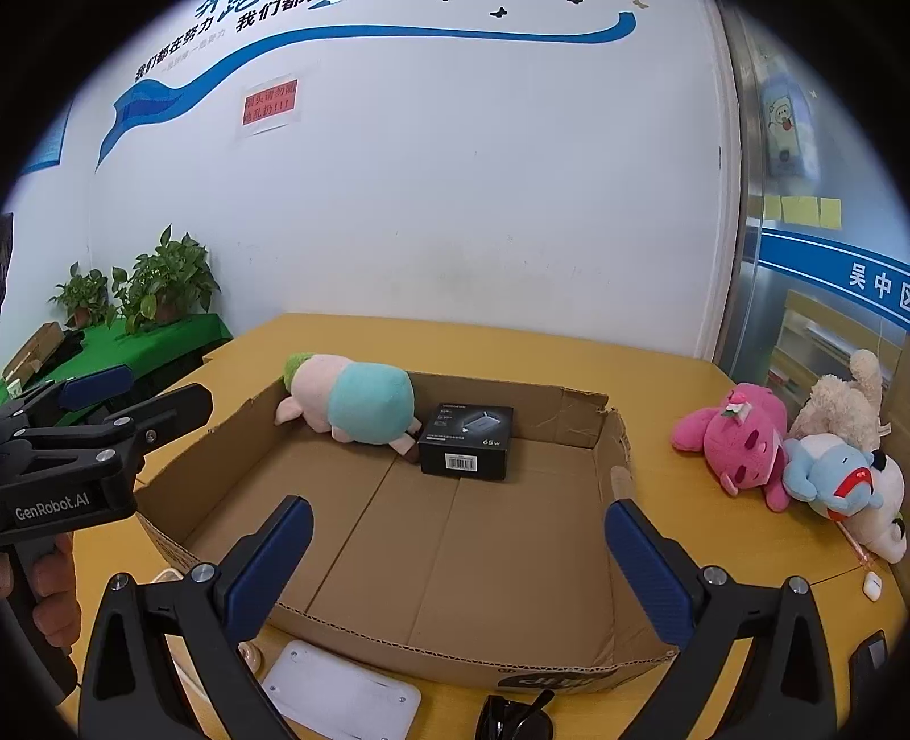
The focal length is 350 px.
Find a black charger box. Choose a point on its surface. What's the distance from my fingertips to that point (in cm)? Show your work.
Where the fingertips would meet: pixel (459, 489), depth ≈ 12.9 cm
Black charger box: pixel (466, 441), depth ≈ 38.1 cm
Ahead = object depth − fingertip depth = 38.1 − 12.9 = 25.2 cm
Right of the fingertips ≈ 1.0 cm
Down from the fingertips ≈ 1.7 cm
Total distance = √(ahead² + right² + down²) = √(25.2² + 1.0² + 1.7²) = 25.3 cm
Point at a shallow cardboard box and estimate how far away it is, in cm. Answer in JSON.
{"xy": [570, 412], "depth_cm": 44.2}
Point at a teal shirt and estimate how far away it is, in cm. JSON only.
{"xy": [352, 402], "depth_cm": 38.7}
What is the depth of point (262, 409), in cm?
39.5
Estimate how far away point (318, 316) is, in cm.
100.0
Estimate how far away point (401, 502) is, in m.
0.355
